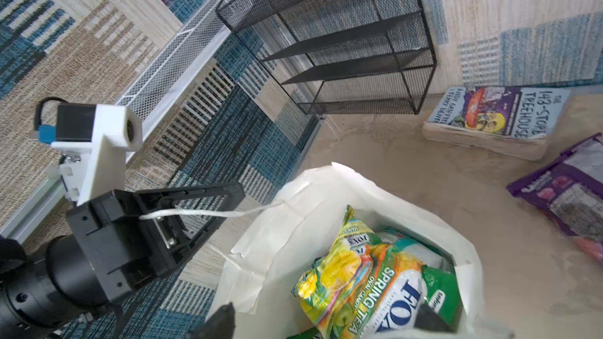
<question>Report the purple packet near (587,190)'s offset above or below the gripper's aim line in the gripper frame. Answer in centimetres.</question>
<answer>5.6 centimetres down</answer>
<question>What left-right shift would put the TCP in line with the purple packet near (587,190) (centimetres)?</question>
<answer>34.3 centimetres to the right</answer>
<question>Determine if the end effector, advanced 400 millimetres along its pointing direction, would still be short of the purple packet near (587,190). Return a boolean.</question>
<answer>false</answer>
